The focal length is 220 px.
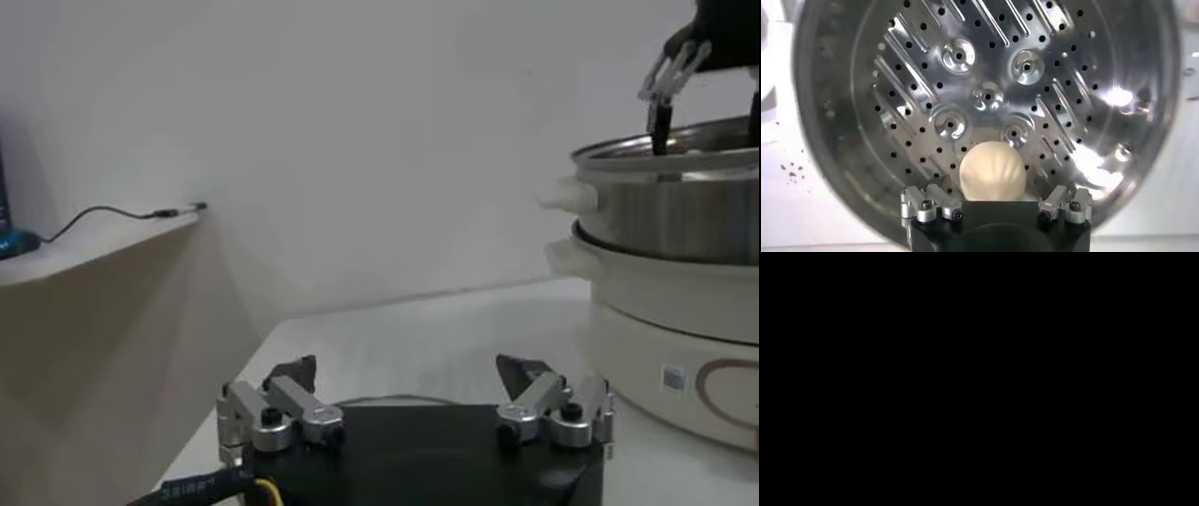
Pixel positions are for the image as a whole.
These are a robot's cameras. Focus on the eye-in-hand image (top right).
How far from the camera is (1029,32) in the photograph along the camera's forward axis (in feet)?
0.75

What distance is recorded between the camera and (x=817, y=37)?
168mm

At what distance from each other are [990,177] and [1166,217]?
0.50 meters

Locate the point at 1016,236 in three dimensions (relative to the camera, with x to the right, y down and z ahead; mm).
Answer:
(20, 63, 128)

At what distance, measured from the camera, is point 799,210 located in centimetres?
42.4

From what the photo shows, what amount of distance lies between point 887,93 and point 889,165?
3.17 inches

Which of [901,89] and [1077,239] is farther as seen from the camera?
[901,89]

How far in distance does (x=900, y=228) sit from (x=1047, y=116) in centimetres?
19.1

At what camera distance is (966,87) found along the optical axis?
0.787ft

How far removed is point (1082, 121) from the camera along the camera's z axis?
257 mm

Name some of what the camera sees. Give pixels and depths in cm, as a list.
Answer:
- baozi [992,171]: 22.3 cm
- basket floor [987,95]: 24.5 cm

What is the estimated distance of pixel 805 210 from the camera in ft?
1.40

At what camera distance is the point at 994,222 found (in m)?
0.14

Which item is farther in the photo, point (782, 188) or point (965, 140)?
point (782, 188)

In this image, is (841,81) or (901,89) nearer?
(841,81)

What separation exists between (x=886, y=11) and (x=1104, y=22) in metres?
0.22

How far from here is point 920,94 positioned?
239 millimetres

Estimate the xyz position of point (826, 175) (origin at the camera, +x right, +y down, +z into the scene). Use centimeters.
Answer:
(-12.6, 3.9, 17.9)
